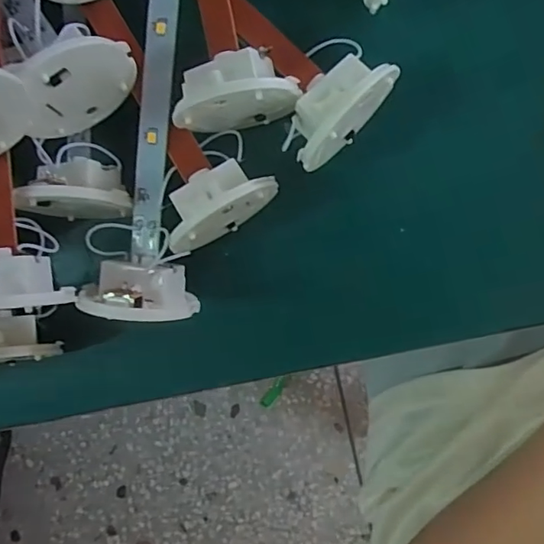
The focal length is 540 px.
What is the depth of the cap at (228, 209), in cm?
17.2
